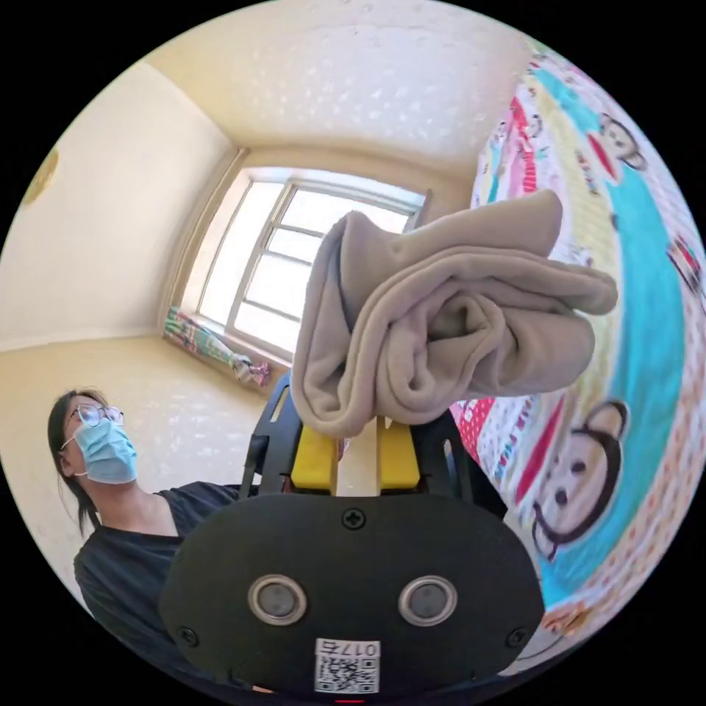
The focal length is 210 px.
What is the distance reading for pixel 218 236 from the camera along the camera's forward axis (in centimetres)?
207.7

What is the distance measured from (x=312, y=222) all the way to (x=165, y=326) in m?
2.137

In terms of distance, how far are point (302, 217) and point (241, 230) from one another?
33.29 inches

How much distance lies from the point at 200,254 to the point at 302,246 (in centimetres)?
134.4

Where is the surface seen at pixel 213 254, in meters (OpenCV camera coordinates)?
(-1.805, -1.386, 2.176)

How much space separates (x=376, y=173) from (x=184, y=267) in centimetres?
245.7

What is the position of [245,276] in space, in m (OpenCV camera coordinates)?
(-1.212, -0.963, 2.117)

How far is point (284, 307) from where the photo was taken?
2112 mm

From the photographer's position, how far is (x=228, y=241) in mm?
2155

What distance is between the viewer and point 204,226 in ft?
5.993

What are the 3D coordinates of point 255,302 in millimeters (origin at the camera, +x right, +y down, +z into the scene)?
(-1066, -645, 2138)

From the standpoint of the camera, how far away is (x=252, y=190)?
200.4 cm

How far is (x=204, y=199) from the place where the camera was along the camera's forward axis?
172.1 centimetres

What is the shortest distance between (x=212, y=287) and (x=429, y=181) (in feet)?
9.179

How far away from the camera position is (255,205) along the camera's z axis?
2029mm

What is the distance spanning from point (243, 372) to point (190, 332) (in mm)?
842

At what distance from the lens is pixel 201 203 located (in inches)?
68.16

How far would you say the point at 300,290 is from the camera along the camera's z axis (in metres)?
2.064
